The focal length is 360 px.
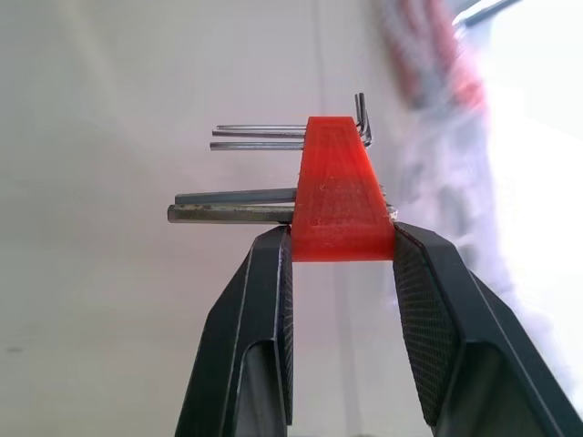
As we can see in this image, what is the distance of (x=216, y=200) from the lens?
0.105m

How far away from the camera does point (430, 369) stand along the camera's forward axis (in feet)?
0.224

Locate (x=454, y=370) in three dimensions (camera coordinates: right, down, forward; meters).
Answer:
(0.028, 0.026, 0.060)

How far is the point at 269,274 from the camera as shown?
0.235ft

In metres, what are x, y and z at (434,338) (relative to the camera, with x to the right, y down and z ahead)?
(0.027, 0.022, 0.066)

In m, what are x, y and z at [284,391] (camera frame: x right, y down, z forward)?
(0.000, 0.032, 0.067)

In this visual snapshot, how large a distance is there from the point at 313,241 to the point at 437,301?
3.6cm

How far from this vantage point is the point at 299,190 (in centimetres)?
10.3

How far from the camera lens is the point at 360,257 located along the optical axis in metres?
0.093

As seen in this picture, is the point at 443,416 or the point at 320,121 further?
the point at 320,121

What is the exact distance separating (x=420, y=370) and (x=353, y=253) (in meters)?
0.031

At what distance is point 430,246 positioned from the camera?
7.6cm

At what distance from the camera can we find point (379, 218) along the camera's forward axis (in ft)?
0.308

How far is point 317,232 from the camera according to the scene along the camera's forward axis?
0.306 ft

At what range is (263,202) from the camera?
0.359ft

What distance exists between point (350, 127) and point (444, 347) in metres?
0.085

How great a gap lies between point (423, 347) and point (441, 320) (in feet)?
0.037

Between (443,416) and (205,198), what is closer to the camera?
(443,416)

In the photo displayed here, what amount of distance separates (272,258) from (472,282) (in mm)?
39
